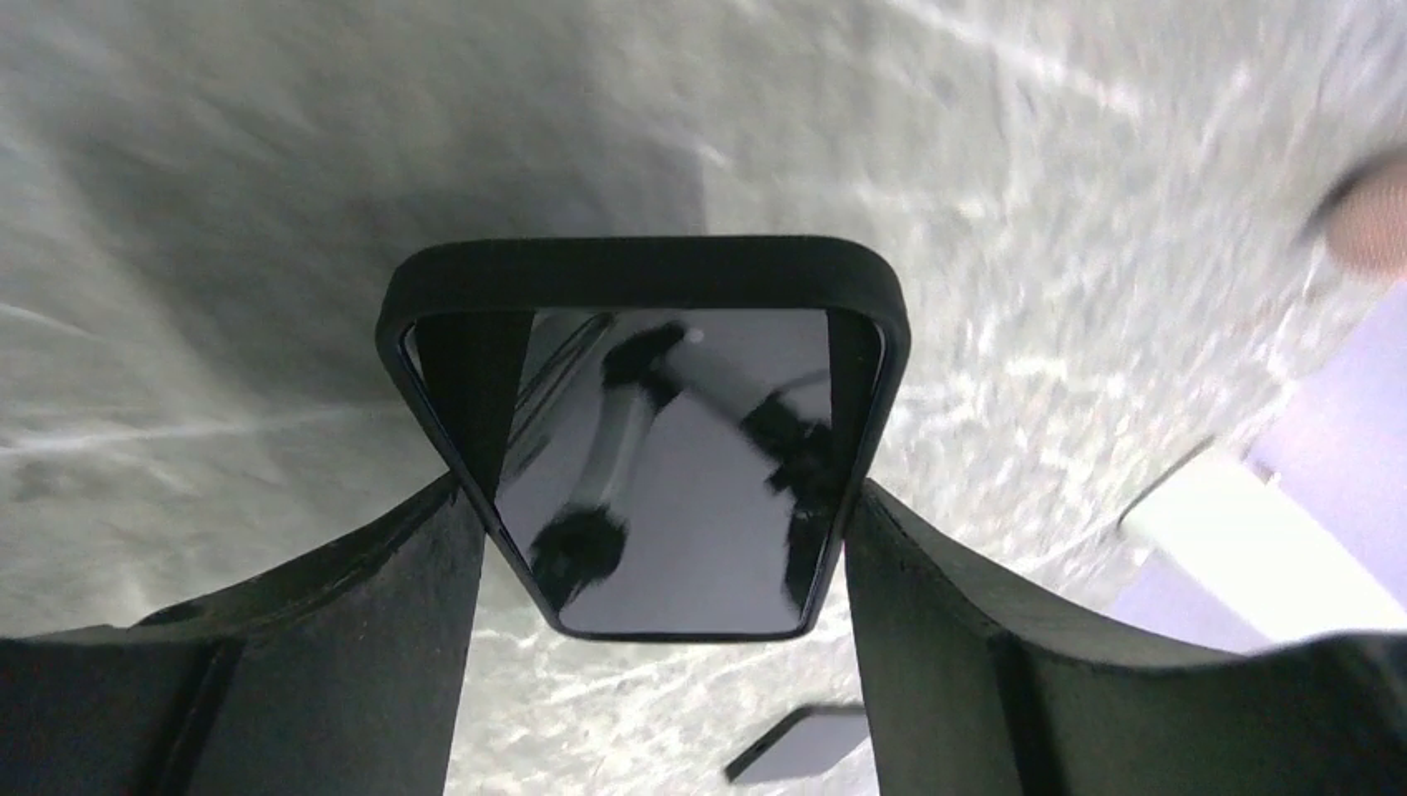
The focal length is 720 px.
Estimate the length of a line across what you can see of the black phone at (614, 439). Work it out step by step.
Actual size ~ 6.9 cm
Edges: (432, 439), (878, 439)
Size in the image = 878 - 432 = 446 px
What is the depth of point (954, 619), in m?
0.084
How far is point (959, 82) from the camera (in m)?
0.157
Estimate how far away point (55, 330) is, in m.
0.102
